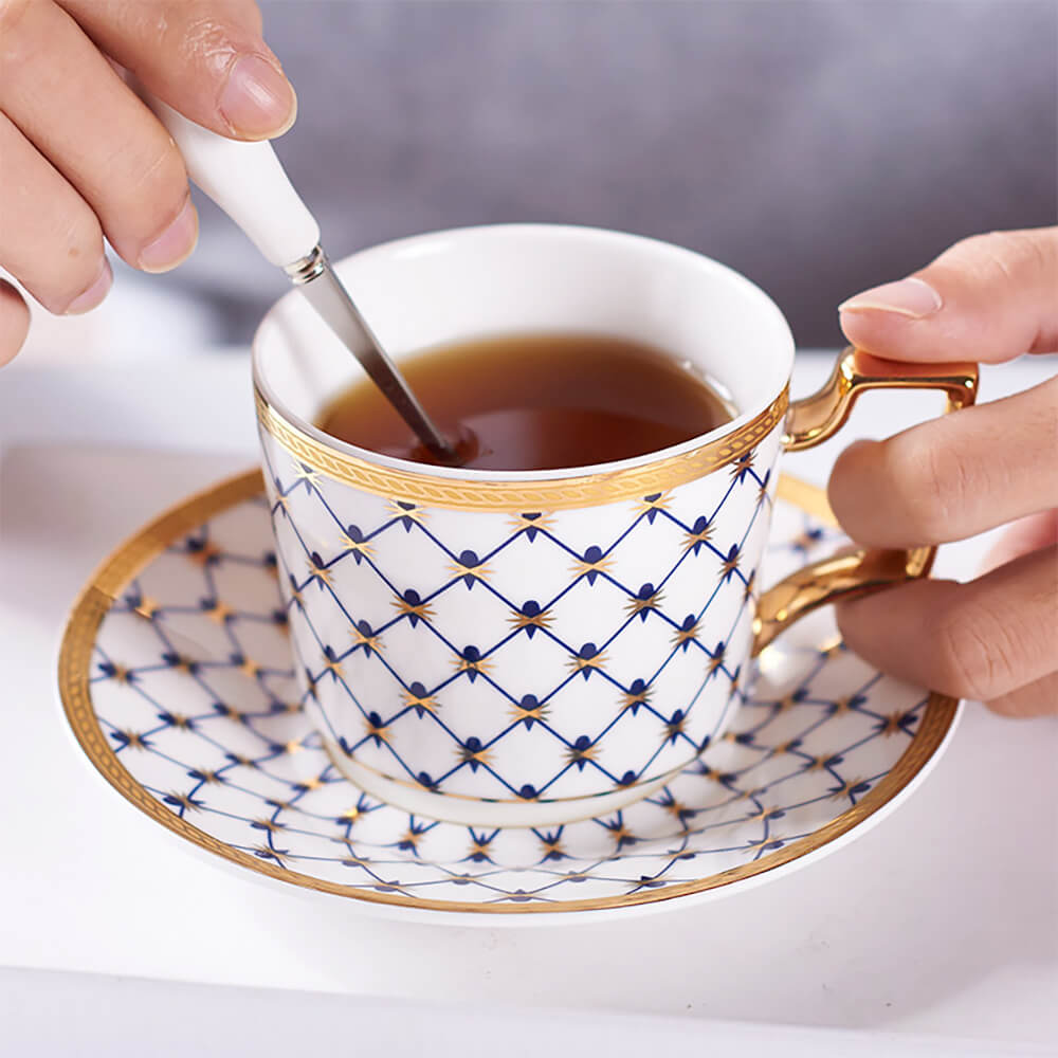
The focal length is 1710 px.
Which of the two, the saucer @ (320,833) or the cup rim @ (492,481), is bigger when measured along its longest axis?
The saucer
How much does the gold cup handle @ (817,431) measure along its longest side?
2.2 inches
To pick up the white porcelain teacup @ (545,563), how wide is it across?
3.7 inches
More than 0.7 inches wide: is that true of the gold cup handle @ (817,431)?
Yes
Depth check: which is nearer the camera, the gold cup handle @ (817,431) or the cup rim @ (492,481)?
The cup rim
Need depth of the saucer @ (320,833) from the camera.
10.7 inches
